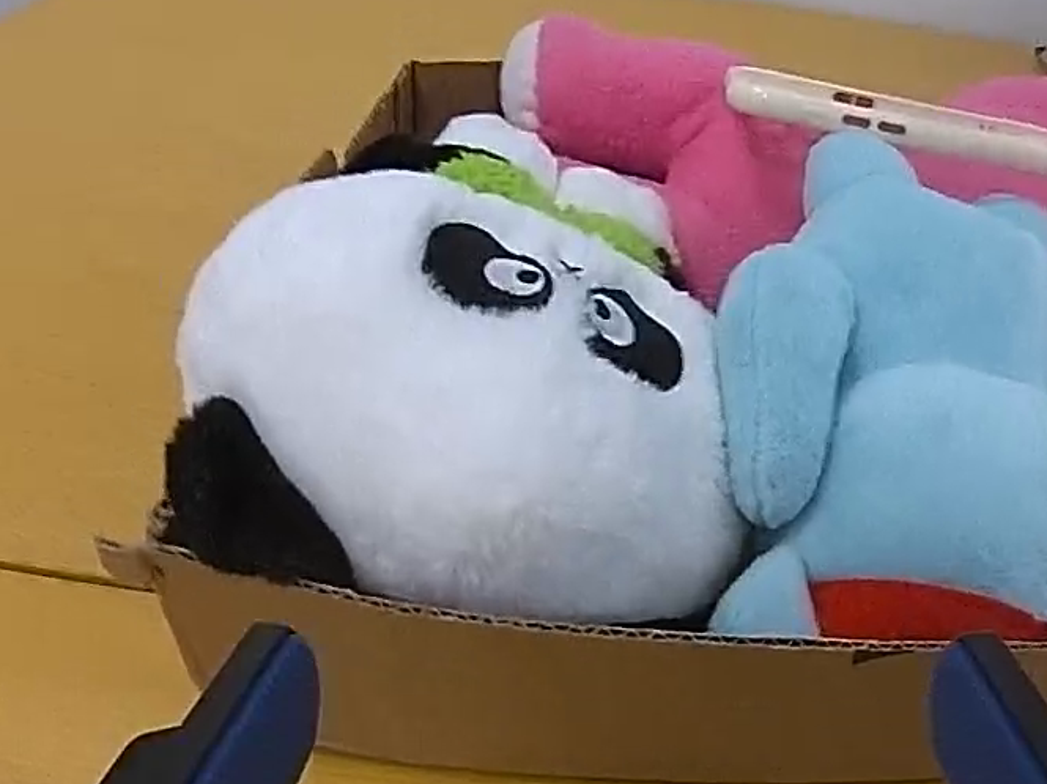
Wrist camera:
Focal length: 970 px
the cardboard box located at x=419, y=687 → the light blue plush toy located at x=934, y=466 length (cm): 14.3
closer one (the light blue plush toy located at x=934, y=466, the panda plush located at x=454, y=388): panda plush
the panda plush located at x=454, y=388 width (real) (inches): 5.4
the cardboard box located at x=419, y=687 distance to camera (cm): 22.5
